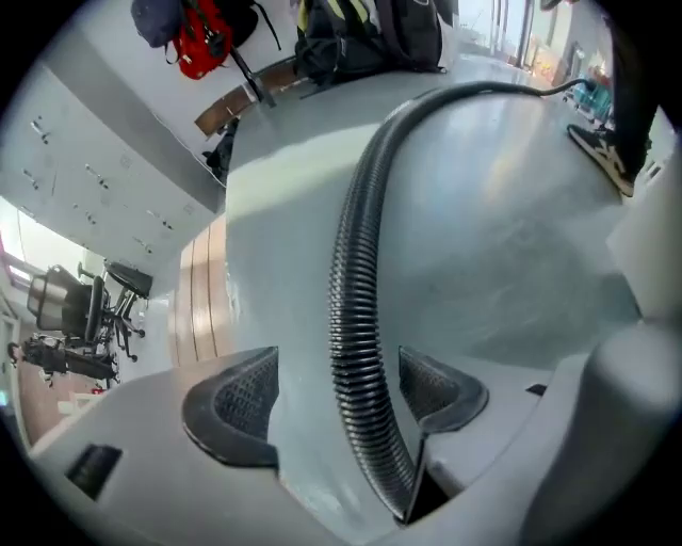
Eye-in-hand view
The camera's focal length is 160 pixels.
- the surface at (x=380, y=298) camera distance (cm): 14.6
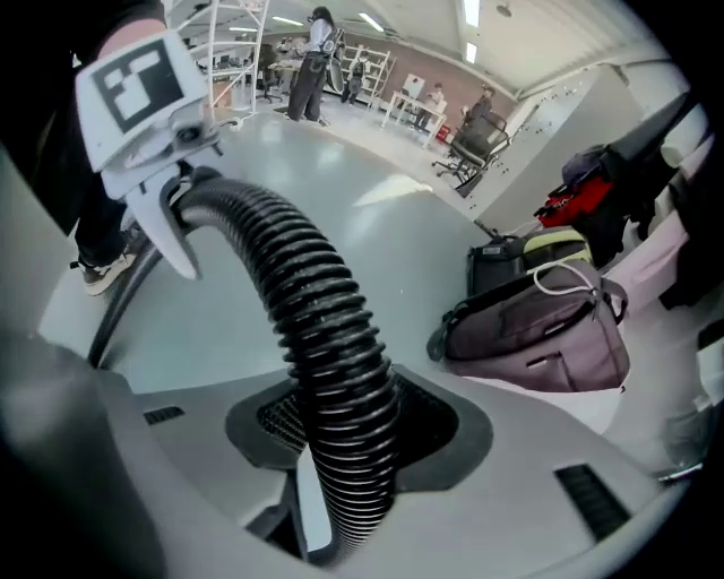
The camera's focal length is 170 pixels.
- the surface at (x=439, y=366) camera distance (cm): 40.4
